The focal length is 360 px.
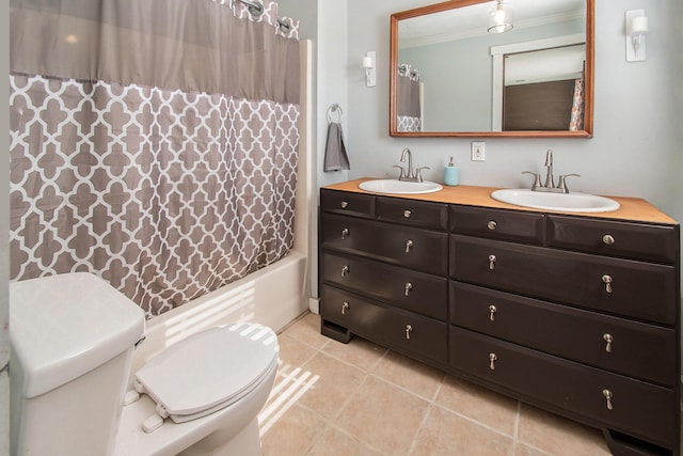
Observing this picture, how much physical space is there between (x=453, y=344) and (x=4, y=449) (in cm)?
161

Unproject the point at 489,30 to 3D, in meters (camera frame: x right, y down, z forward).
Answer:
(0.80, -1.07, 1.92)

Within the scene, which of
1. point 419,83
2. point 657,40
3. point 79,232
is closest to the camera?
point 79,232

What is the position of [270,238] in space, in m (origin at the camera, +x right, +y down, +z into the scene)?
(-0.43, 0.07, 2.17)

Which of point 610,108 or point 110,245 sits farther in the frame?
point 610,108

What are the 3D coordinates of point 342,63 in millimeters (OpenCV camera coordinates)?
(4, -1122, 2426)

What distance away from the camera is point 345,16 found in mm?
2404

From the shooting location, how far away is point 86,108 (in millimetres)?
1280

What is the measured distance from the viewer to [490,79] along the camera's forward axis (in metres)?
1.94

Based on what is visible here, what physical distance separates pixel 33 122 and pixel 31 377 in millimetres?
959

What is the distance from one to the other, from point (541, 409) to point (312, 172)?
5.78 ft

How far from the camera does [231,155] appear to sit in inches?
72.4

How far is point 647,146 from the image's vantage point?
63.1 inches

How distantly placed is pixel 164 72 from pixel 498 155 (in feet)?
5.57

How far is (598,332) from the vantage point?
4.37ft

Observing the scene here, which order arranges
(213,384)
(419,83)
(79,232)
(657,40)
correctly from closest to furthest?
(213,384) → (79,232) → (657,40) → (419,83)

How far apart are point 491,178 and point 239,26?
1566 millimetres

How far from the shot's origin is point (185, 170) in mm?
1628

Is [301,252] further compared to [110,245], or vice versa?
[301,252]

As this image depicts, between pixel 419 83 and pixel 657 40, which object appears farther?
pixel 419 83

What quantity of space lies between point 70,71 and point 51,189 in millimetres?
414

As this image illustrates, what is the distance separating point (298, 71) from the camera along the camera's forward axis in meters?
2.17

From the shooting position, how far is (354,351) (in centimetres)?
204
